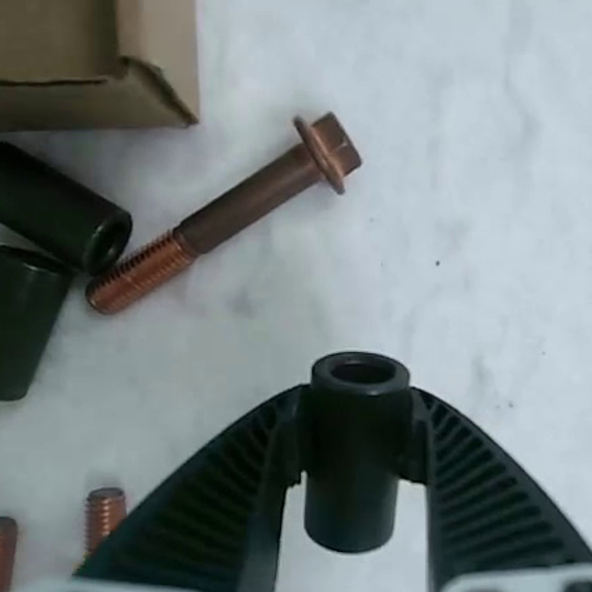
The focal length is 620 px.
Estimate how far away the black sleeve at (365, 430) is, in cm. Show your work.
Actual size ≈ 4.1 cm
Edge pixels: (365, 352), (365, 552)
Apparent size = 552 - 352 = 200 px
Distance from the camera = focal length · actual size / apparent size = 620 · 4.1 / 200 = 12.7 cm
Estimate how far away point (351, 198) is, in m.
0.158
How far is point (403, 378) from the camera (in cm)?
12.3
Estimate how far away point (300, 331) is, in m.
0.159
